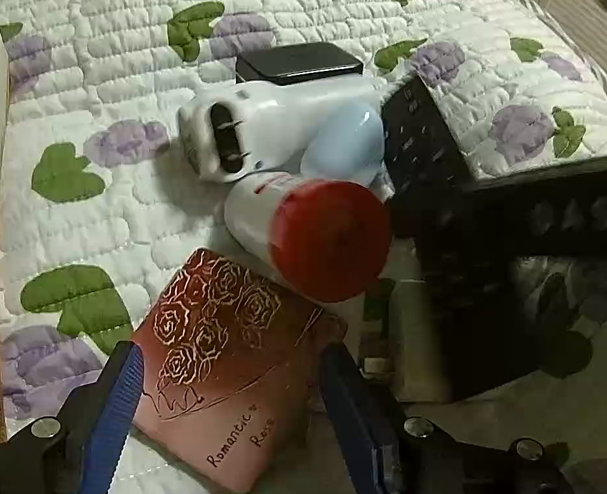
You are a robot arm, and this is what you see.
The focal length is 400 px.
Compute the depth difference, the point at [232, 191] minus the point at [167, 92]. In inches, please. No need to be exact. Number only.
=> -2
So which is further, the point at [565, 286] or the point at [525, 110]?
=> point at [525, 110]
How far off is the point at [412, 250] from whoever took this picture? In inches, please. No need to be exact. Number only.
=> 7
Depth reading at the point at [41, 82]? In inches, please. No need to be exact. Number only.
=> 7
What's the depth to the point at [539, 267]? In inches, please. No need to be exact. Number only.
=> 7
